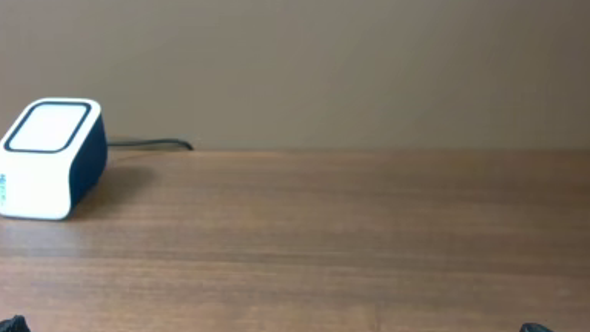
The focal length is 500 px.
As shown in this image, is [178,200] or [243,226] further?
[178,200]

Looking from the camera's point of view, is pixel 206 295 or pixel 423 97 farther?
pixel 423 97

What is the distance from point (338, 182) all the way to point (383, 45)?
0.169 meters

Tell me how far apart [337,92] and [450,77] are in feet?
0.446

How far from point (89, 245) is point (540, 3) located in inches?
21.24

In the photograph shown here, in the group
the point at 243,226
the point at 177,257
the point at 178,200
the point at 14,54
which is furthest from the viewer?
the point at 14,54

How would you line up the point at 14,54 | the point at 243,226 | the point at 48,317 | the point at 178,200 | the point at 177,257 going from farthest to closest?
1. the point at 14,54
2. the point at 178,200
3. the point at 243,226
4. the point at 177,257
5. the point at 48,317

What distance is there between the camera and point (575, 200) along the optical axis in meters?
0.527

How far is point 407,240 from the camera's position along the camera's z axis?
459 millimetres

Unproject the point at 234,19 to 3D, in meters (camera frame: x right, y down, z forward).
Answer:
(-0.070, -0.169, 0.571)

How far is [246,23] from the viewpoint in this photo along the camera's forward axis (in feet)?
1.881

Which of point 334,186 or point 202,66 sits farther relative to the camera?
point 202,66

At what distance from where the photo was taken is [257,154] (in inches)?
24.66

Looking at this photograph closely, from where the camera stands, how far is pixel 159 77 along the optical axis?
0.601 metres

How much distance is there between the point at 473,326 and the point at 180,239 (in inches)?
10.12

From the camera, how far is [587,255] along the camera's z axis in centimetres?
44.1

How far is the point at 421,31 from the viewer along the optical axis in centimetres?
57.8

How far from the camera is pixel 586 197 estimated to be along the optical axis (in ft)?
1.752

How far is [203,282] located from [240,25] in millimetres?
309

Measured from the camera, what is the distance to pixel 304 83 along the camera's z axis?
60.4 cm

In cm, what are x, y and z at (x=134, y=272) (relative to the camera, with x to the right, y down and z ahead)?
(-13.5, 8.9, 41.2)

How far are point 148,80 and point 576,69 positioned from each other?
51.2 centimetres

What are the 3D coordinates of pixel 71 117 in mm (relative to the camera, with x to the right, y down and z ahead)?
(-238, -52, 518)
